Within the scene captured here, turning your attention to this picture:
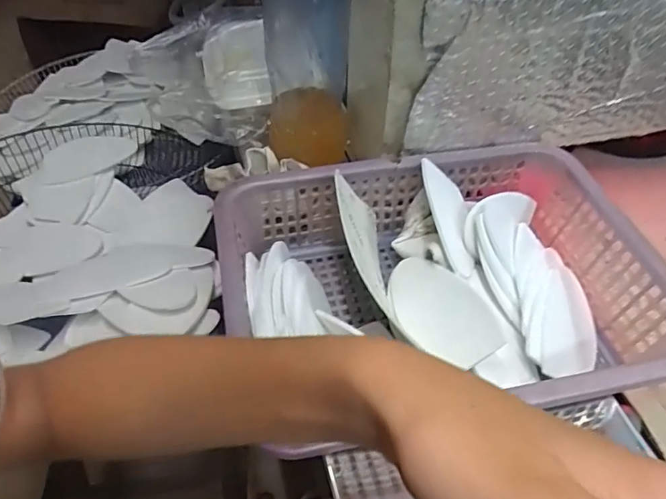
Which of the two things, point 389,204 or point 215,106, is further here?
point 215,106

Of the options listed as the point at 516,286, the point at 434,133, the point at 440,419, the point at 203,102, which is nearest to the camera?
the point at 440,419

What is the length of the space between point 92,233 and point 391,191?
1.234 ft

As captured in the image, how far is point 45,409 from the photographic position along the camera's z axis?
26.1 centimetres

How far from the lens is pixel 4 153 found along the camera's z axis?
721mm

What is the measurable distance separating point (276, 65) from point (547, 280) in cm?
30.3

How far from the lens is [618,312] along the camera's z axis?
0.40m

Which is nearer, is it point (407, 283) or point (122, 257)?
point (407, 283)

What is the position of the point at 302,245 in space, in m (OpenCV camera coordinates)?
(-0.029, -0.003, 0.476)

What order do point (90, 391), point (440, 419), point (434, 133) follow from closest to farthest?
1. point (440, 419)
2. point (90, 391)
3. point (434, 133)

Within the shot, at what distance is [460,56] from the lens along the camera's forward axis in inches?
15.65

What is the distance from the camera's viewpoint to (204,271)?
1.716ft

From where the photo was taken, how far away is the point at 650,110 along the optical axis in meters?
0.47

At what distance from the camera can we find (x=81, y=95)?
84.9 cm

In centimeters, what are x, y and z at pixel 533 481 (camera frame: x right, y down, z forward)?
(5.2, 6.1, 13.0)

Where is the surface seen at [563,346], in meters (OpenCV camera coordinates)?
(0.178, 0.075, 0.387)

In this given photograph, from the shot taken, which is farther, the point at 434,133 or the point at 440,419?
the point at 434,133

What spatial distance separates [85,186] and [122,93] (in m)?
0.32

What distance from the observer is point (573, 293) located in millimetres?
422

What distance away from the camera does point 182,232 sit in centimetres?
58.4

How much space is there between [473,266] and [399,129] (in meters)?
0.14

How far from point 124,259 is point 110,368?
0.32 metres

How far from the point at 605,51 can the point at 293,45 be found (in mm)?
264
